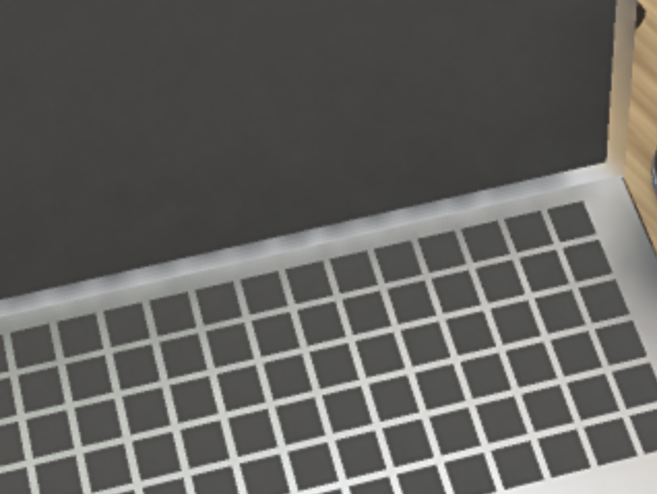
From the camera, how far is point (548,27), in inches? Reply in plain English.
Close to 23.1 inches.
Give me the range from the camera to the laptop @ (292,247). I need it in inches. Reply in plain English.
About 24.5 inches.
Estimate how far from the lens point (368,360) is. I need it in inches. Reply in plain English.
Approximately 23.7 inches.
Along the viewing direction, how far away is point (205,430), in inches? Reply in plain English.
Roughly 23.0 inches from the viewpoint.
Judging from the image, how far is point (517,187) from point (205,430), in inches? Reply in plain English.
Best guess: 6.6 inches.
